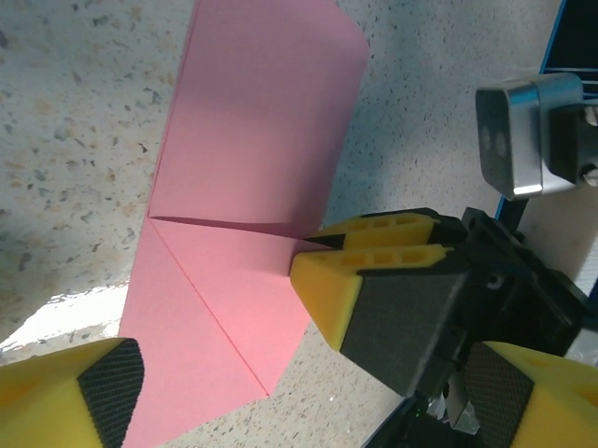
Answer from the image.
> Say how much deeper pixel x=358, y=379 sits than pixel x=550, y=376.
9.4 inches
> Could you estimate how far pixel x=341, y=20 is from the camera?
6.3 inches
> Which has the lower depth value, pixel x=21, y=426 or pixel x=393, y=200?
pixel x=21, y=426
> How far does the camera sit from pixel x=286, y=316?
7.6 inches
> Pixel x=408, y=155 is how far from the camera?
10.1 inches
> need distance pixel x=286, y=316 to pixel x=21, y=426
5.6 inches
